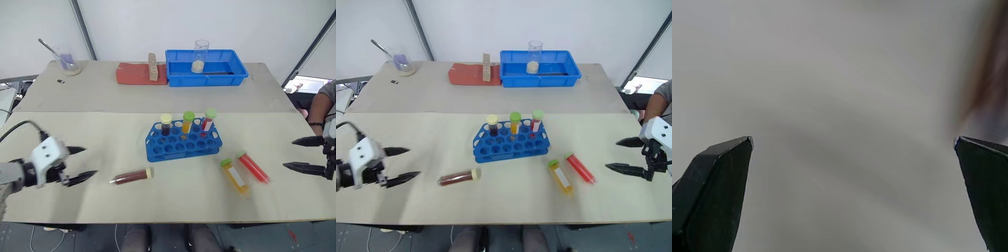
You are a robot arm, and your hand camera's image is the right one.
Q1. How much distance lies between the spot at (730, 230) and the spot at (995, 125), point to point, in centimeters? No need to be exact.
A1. Approximately 13 centimeters.

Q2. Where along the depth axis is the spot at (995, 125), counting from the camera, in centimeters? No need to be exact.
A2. Approximately 15 centimeters.

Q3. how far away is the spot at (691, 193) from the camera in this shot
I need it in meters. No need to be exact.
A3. Approximately 0.06 meters.

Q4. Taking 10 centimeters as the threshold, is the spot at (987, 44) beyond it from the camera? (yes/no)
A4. Yes.

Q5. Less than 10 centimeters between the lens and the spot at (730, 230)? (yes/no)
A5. Yes.

